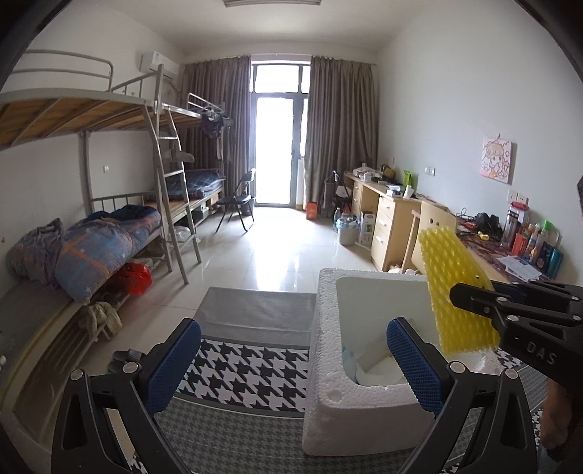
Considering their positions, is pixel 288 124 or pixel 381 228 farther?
pixel 288 124

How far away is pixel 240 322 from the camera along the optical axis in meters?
0.388

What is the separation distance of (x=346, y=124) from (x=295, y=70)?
1.316 meters

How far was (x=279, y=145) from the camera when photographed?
3.584m

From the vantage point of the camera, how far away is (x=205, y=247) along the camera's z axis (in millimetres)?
2367

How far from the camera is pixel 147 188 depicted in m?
2.741

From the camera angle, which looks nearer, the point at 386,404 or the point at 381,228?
the point at 386,404

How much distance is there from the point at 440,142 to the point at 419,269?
136.9 cm

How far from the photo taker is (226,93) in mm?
3067

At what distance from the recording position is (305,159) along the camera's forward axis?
3511 mm

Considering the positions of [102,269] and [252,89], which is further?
[252,89]

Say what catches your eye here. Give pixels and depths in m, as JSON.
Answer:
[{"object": "foam box", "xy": [330, 365], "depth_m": 0.140}]

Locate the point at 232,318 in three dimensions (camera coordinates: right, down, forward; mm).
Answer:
(-112, 154, 396)

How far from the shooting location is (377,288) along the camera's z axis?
0.250 meters

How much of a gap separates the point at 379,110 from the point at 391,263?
2760 millimetres

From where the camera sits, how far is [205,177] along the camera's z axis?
10.371 feet

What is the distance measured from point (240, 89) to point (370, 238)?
3035 millimetres

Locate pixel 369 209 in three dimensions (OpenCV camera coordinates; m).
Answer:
(0.921, -0.339, 2.559)
